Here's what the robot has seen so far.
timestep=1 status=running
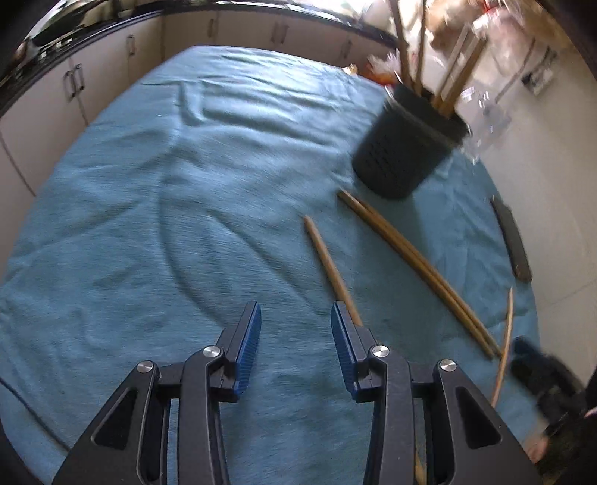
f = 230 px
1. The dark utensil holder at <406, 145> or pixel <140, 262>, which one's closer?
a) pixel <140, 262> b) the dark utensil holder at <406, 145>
a
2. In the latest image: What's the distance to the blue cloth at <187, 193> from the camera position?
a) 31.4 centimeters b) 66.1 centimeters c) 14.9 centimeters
c
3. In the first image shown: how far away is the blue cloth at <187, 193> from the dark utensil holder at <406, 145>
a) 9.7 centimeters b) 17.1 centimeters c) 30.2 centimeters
b
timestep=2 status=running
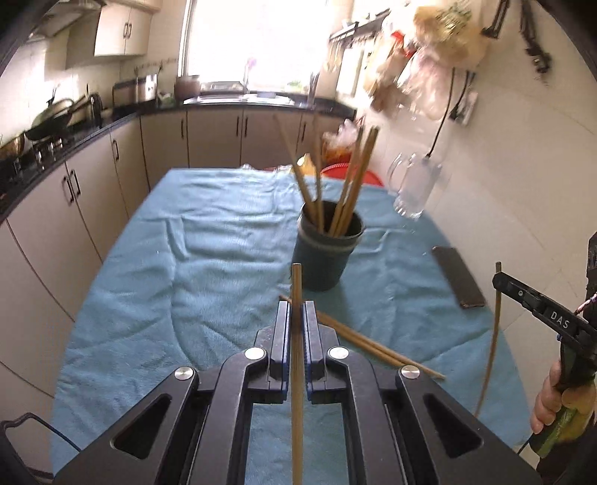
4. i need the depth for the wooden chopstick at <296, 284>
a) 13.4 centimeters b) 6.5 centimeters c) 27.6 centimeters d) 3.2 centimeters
a
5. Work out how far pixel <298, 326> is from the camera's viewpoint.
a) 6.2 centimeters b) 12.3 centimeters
b
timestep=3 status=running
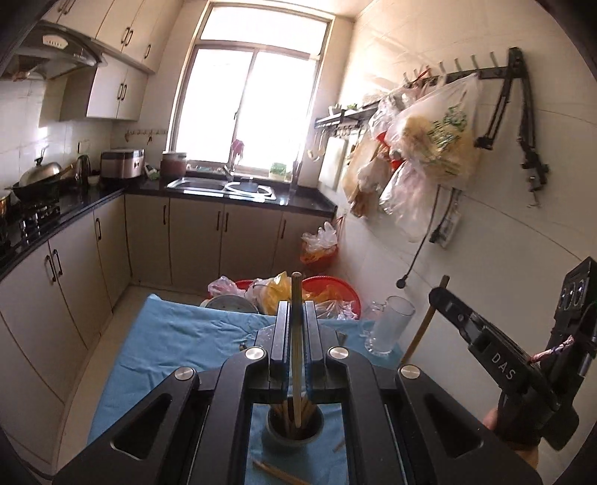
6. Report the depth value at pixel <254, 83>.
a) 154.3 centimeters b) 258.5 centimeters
a
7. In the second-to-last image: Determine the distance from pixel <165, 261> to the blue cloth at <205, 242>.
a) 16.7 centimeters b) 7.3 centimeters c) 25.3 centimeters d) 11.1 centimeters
b
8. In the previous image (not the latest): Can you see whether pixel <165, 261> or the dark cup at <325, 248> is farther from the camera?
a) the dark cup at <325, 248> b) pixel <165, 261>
b
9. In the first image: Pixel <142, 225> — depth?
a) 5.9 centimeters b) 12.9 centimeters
b
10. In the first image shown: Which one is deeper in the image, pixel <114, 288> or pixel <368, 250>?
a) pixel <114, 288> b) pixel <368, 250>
b
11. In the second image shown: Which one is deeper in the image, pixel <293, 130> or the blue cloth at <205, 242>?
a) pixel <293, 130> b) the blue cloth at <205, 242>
a
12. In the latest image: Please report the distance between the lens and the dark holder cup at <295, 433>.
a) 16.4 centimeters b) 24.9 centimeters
b
